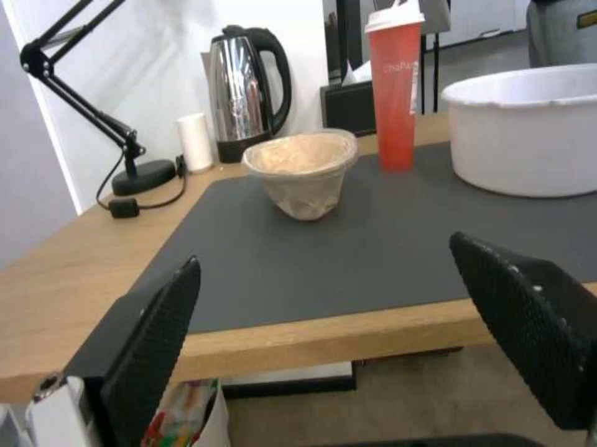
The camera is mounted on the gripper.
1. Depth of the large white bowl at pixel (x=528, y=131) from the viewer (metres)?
0.335
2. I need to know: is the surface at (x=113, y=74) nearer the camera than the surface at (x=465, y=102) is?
no
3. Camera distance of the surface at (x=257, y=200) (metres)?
0.506
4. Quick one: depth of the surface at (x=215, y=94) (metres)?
0.728
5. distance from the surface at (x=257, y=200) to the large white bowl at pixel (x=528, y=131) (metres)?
0.370
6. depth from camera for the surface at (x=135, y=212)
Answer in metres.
0.550
